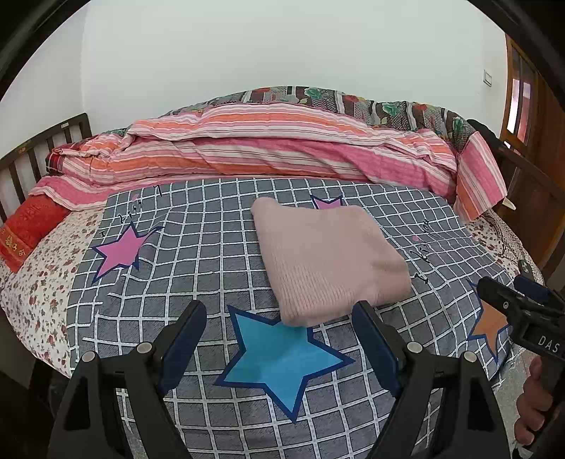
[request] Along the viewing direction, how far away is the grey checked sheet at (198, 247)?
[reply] 37.8 cm
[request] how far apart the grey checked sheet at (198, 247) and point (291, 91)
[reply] 57.9 cm
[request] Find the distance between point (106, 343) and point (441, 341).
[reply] 50.4 cm
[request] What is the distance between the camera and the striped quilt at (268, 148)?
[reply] 53.4 cm
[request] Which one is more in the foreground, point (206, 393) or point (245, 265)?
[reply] Point (206, 393)
